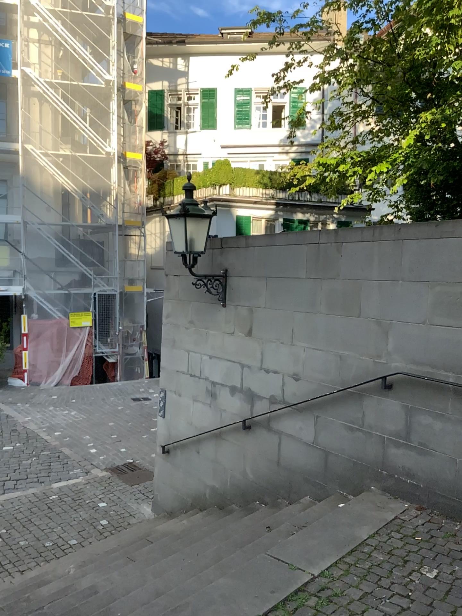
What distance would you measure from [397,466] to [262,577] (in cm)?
144

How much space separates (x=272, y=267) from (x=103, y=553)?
2.90 meters

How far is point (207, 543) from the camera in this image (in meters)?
3.55

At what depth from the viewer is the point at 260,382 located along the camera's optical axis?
500 centimetres

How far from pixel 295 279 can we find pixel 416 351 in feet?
4.42

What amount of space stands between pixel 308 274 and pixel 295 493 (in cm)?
191

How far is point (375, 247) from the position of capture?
158 inches

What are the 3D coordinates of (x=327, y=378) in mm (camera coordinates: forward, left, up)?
(4383, -826, -650)

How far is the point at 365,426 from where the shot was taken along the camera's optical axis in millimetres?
4035

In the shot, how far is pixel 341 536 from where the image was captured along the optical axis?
3.30 m

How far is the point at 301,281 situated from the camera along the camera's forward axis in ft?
15.2

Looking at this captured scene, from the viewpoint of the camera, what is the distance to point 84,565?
4.35m

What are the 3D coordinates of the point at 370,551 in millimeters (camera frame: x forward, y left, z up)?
(3105, -845, -1502)

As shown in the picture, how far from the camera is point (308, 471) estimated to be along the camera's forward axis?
175 inches

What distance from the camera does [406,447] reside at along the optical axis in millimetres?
3734

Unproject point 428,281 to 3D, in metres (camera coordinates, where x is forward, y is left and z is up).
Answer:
(3.64, -1.40, 0.14)
